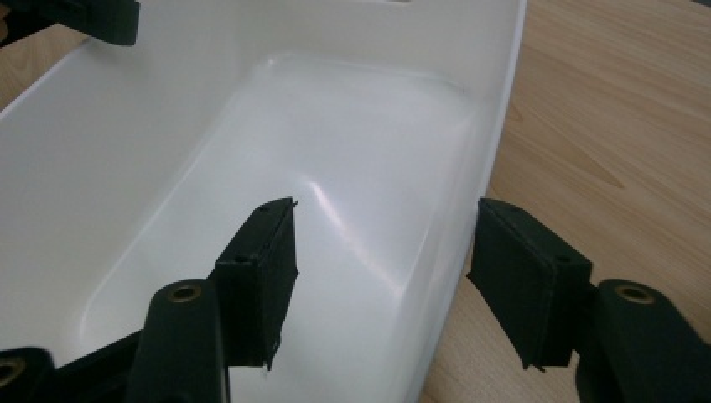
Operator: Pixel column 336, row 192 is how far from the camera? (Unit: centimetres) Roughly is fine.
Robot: around 23 centimetres
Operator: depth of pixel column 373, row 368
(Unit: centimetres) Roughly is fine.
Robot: around 18 centimetres
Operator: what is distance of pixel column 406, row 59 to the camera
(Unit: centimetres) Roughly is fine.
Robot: around 27 centimetres
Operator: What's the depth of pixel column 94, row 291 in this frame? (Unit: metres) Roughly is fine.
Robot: around 0.21 metres
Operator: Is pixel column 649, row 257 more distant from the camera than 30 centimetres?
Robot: nope
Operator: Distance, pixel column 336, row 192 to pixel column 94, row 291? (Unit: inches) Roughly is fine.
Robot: around 6 inches
